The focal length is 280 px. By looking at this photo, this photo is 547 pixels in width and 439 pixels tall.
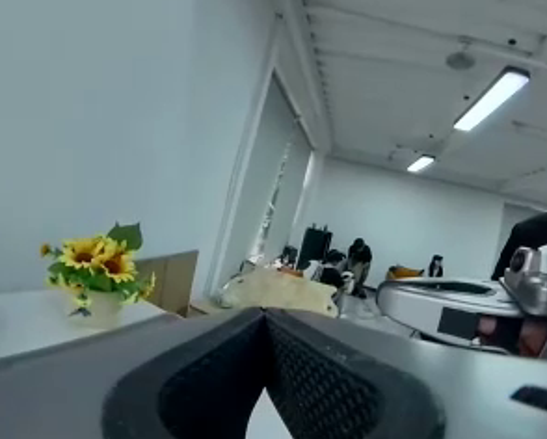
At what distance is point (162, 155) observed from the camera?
3.458 feet

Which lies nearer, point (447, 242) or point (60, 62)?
point (60, 62)

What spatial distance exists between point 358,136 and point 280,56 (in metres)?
2.636

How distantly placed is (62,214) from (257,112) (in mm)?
1392

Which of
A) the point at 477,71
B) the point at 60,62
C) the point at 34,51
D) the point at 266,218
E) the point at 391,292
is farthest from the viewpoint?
the point at 266,218

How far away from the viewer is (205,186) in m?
1.475

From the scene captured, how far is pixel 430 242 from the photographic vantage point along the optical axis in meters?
4.471

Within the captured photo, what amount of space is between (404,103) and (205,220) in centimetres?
268.4

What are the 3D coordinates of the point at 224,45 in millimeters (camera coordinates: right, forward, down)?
(-242, 1219, -868)

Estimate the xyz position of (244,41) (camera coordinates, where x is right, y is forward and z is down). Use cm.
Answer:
(-15.8, 139.8, -101.5)

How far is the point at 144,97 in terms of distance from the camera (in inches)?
33.65

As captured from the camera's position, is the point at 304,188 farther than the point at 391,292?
Yes

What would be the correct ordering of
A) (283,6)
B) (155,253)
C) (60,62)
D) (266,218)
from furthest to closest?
1. (266,218)
2. (283,6)
3. (155,253)
4. (60,62)

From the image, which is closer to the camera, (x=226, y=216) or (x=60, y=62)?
(x=60, y=62)

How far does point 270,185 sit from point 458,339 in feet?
10.415

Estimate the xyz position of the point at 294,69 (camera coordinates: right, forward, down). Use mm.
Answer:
(224, 2471, -1446)

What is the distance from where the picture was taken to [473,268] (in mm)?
4384

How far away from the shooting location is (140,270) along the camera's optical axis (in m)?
1.080

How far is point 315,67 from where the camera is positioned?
2569 millimetres

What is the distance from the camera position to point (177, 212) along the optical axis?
1.278m

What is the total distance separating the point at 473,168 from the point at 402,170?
118.7 cm

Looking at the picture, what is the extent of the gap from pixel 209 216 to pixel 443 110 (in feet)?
9.397

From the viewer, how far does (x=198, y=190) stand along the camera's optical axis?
141.4 centimetres
